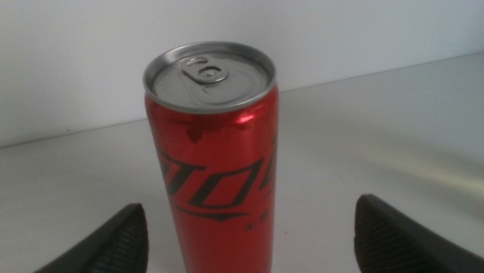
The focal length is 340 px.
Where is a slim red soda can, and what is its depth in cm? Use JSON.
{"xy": [212, 97], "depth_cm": 17.4}
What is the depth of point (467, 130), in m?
0.342
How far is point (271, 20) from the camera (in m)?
0.349
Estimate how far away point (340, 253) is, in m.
0.236
